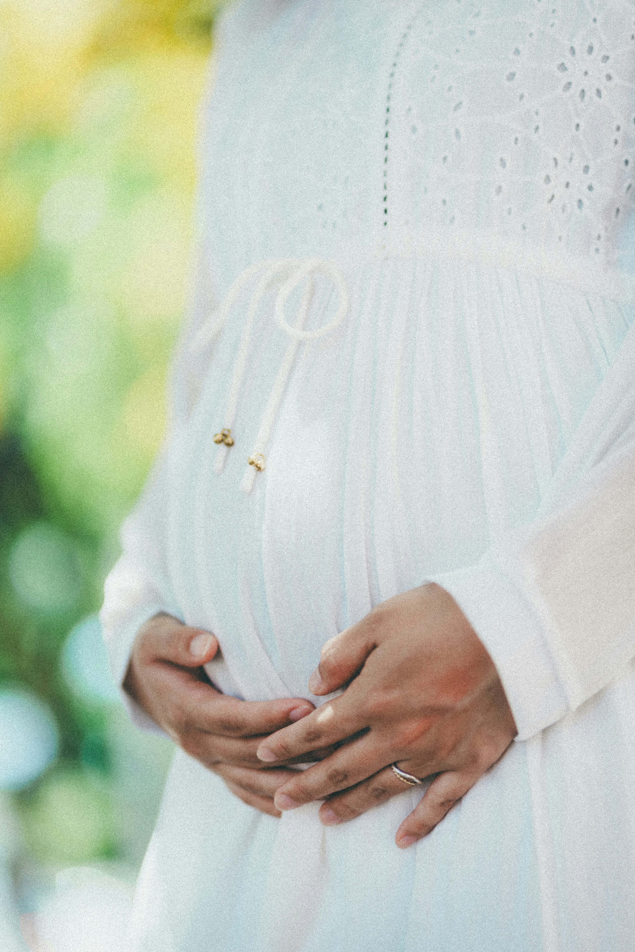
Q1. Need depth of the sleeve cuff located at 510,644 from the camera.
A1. 0.608 m.

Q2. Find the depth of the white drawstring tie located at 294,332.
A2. 0.755 m.

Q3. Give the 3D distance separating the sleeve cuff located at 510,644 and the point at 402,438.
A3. 0.167 m.

